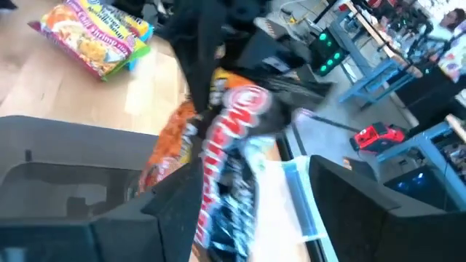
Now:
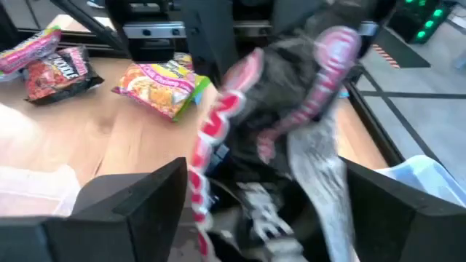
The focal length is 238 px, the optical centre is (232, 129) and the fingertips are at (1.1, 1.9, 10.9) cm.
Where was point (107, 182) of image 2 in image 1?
[23, 122]
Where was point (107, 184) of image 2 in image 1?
[24, 125]
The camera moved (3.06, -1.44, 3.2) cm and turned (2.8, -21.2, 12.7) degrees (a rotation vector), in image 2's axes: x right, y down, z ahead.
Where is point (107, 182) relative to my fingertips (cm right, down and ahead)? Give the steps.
Match in image 1: (23, 122)
Lens distortion: small
Without the rotation = (23, 122) rotated by (-2.8, 21.2, -12.7) degrees = (148, 162)
Disparity in x = 148 - 107 = 41 px
Pixels from centre = 148 - 232 = -84 px
Depth = (focal length × move right - pixels from centre × move ahead) / disparity = (238 × 3.06 - (-84) × 3.2) / 41 = (728.28 - (-268.8)) / 41 = 997.08 / 41 = 24.3 cm
Right of the camera = (x - centre x) × depth / focal length = (107 - 232) × 24.3 / 238 = -12.8 cm
Down from the camera = (y - centre y) × depth / focal length = (182 - 129) × 24.3 / 238 = 5.4 cm
Offset = (right, down, depth) - fingertips = (-12.8, 5.4, 24.3) - (1.1, 1.9, 10.9) = (-13.9, 3.5, 13.4) cm
Between the fingers? no
